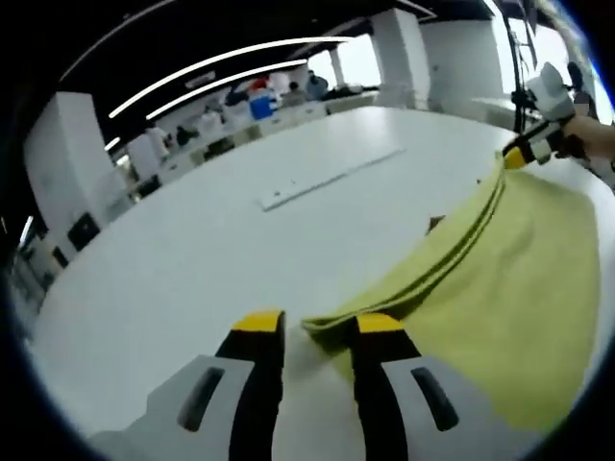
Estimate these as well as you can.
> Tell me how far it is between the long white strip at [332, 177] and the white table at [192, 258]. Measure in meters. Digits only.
0.218
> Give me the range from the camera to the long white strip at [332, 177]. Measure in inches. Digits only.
11.4
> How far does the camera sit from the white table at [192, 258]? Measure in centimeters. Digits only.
21.2
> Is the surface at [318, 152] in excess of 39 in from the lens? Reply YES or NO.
NO.
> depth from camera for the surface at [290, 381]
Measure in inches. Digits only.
3.6
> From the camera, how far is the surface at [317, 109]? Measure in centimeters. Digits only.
207.5
